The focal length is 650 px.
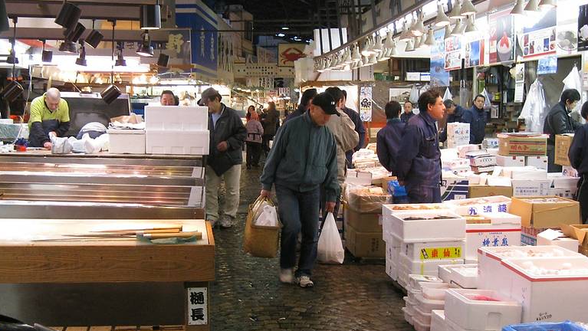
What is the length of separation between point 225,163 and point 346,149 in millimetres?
2218

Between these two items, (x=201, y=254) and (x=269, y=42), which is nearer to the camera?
(x=201, y=254)

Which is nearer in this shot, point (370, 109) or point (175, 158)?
point (175, 158)

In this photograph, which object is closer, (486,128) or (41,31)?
(41,31)

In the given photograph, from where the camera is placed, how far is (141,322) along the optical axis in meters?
3.86

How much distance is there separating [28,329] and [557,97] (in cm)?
1228

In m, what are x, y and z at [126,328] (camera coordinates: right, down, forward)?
(-1.04, 1.01, 3.99)

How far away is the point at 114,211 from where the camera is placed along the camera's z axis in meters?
4.18

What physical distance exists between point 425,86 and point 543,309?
13.7 meters

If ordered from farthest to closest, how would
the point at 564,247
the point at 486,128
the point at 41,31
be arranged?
the point at 486,128 > the point at 41,31 > the point at 564,247

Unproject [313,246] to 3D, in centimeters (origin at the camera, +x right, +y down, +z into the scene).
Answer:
(22, 88, 712)

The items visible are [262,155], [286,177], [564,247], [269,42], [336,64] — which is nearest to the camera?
[564,247]

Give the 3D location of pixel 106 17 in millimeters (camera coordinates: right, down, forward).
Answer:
(-2457, -1948, 8476)

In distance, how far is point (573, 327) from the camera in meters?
3.58

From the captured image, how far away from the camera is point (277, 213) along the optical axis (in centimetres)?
696

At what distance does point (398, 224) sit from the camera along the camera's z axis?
21.2 ft

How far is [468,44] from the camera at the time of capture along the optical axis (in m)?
13.3

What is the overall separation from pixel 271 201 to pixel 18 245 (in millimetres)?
3684

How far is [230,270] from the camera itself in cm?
779

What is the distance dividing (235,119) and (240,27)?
32.3 meters

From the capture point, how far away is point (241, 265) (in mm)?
8026

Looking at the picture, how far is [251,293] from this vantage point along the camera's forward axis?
6.84m

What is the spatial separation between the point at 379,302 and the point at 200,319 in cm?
367
